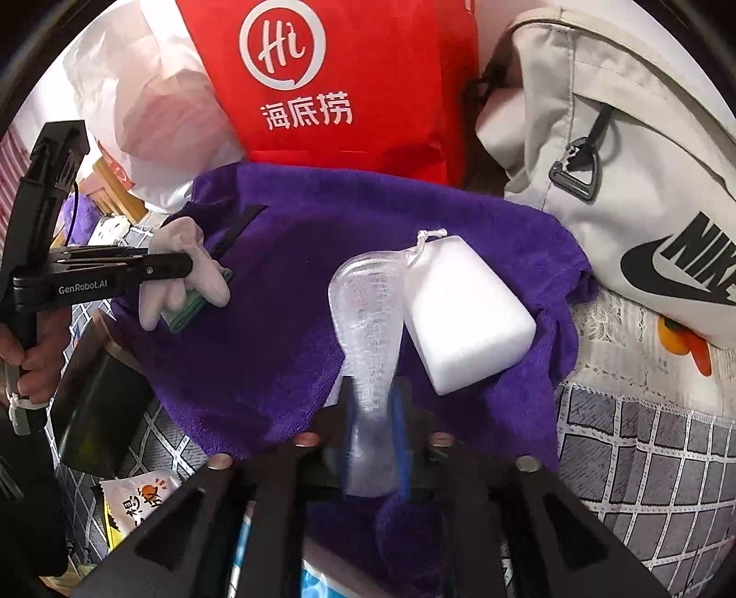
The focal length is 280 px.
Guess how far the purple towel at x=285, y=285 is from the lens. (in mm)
197
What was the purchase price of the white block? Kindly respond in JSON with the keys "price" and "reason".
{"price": null, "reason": "The price cannot be determined from the photo."}
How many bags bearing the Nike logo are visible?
One bag
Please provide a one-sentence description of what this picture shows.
A gripper is positioned at a translucent mesh pouch beside a white block on a purple cloth, with a second hand-held gripper at the left and a red bag and a pale Nike bag behind.
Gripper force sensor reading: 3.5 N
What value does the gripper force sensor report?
3.5 N
